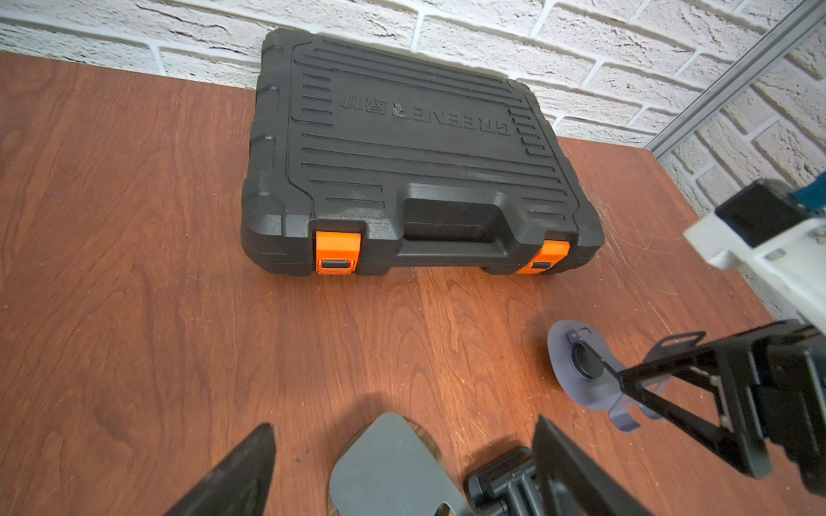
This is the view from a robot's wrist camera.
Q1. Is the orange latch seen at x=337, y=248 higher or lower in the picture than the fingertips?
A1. In the picture, the orange latch seen at x=337, y=248 appears higher than the fingertips.

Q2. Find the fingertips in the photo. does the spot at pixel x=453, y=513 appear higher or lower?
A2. In the photo, the spot at pixel x=453, y=513 appears lower than the fingertips.

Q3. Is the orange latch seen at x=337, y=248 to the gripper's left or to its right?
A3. Left.

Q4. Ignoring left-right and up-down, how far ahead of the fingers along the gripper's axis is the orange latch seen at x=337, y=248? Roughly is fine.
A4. About 6 inches along the axis.

